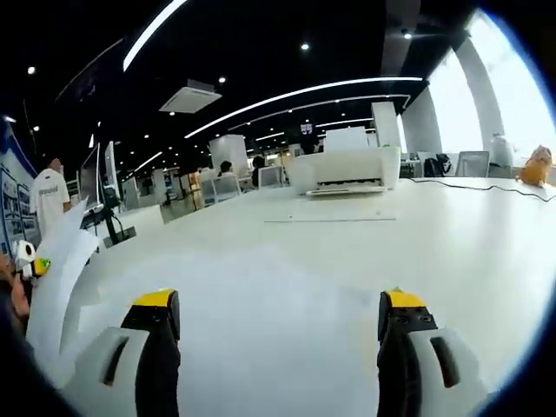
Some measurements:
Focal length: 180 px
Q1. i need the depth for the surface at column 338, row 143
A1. Somewhere near 82.3cm.

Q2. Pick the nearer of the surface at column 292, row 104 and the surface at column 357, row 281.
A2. The surface at column 357, row 281 is closest.

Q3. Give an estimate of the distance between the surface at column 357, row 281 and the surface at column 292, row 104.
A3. That's roughly 550.9cm.

